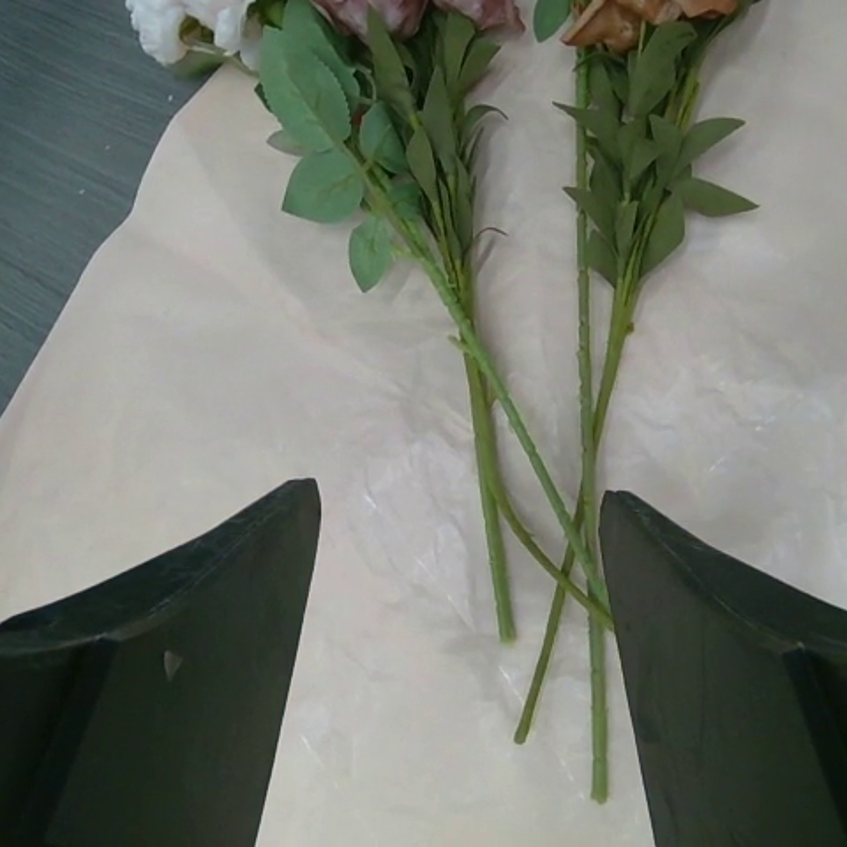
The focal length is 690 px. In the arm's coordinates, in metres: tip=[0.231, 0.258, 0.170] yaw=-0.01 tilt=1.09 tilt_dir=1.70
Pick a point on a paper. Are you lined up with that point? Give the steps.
Paper: at (824, 396)
Where the gripper would land, going straight down: (555, 534)
Gap right in the image ≈ 0.108 m
Gap up in the image ≈ 0.053 m
Image right, in the arm's axes = (cos(yaw), sin(yaw)) = (cos(-0.01), sin(-0.01)) = (1.000, -0.010)
Image up, in the arm's axes = (-sin(yaw), cos(yaw)) = (0.010, 1.000)
Move = gap right × image right + gap up × image up = 0.108 × (1.000, -0.010) + 0.053 × (0.010, 1.000) = (0.109, 0.052) m
Goal = tip + move = (0.231, 0.258) + (0.109, 0.052) = (0.340, 0.310) m
Distance to move = √(0.109² + 0.052²) = 0.121 m
Lined up (within 0.02 m)? 0.121 ≥ 0.02, so no
